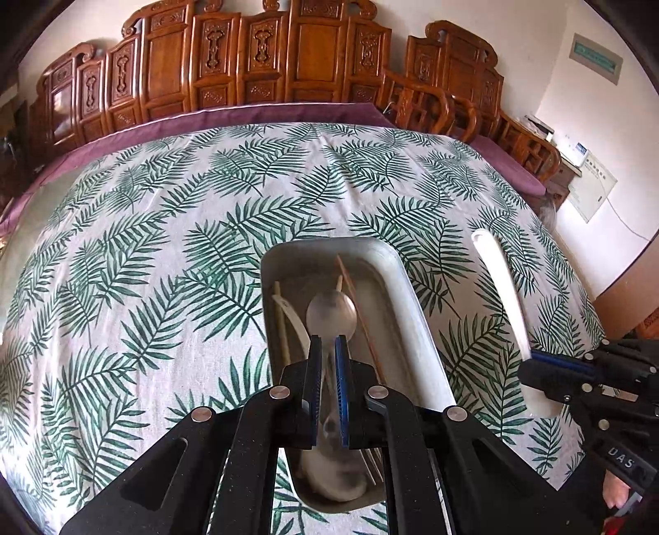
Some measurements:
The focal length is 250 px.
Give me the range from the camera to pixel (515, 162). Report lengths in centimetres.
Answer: 96.7 centimetres
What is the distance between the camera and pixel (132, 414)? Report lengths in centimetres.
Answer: 15.3 centimetres
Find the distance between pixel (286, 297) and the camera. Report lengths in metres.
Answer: 0.240 metres
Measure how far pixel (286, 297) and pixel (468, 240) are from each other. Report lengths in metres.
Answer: 0.285 metres
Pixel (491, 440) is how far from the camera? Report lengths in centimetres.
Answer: 5.1 centimetres
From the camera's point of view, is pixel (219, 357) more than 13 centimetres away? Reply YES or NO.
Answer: YES
